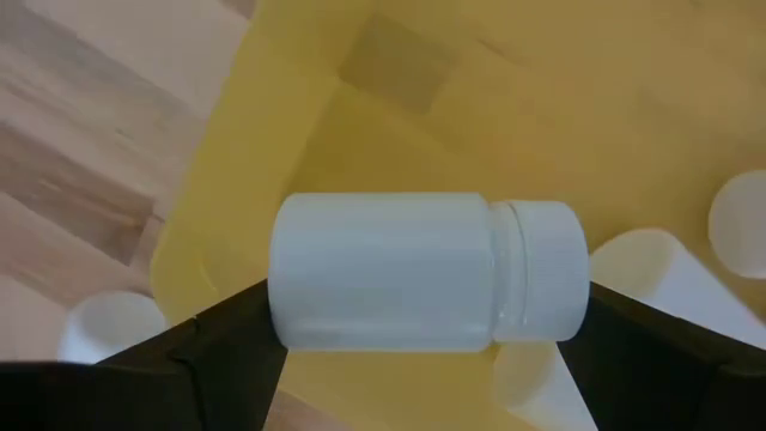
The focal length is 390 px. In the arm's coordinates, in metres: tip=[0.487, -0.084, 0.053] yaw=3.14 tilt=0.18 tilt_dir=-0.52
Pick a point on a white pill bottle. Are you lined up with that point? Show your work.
White pill bottle: at (426, 274)
Where the gripper would land: (422, 283)
Gap right in the image ≈ 0.002 m
Gap up in the image ≈ 0.013 m
Image right, in the arm's axes = (cos(yaw), sin(yaw)) = (cos(3.14), sin(3.14)) = (-1.000, 0.002)
Image up, in the arm's axes = (-sin(yaw), cos(yaw)) = (-0.002, -1.000)
Move = gap right * image right + gap up * image up = 0.002 * (-1.000, 0.002) + 0.013 * (-0.002, -1.000) = (-0.002, -0.013) m
Goal = tip + move = (0.487, -0.084) + (-0.002, -0.013) = (0.485, -0.097) m
Distance to move = sqrt((-0.002)^2 + (-0.013)^2) = 0.013 m
Lined up (within 0.02 m)? 0.013 < 0.02, so yes
